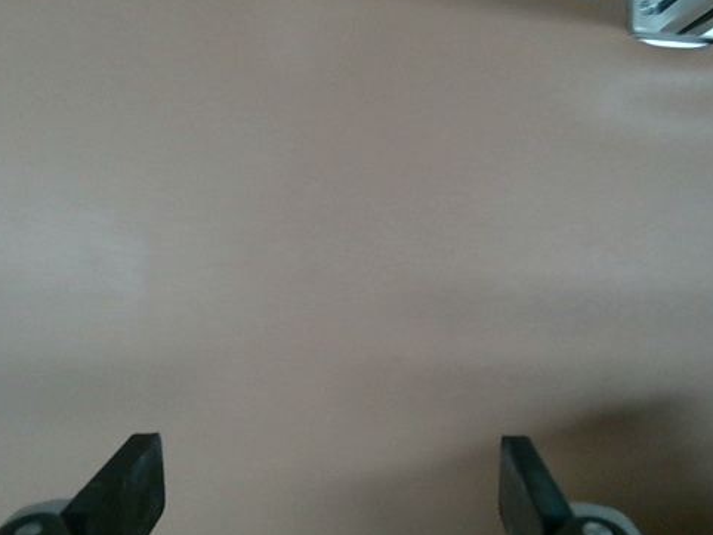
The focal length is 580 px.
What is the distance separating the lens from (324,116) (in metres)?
0.451

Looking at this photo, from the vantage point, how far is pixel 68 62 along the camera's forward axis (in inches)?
17.37

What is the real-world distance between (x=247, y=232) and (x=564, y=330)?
0.863 ft

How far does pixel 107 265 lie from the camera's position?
44.0 cm

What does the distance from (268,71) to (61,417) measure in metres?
0.309

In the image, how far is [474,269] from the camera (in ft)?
1.493

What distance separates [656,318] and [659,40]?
23.1 cm

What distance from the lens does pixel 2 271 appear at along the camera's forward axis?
1.430 ft

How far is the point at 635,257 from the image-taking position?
1.517 feet

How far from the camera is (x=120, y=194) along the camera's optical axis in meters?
0.441

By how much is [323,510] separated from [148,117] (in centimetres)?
33.3

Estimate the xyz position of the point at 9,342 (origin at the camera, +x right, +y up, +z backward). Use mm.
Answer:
(-261, -56, -435)

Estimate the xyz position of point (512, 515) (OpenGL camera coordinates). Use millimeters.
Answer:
(37, -59, -138)

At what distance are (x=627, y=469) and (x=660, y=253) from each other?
0.177 m

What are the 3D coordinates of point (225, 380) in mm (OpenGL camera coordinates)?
(-100, -86, -443)

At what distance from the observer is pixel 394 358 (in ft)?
1.477

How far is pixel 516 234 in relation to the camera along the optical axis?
0.458 meters

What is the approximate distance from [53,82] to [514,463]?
1.474 ft
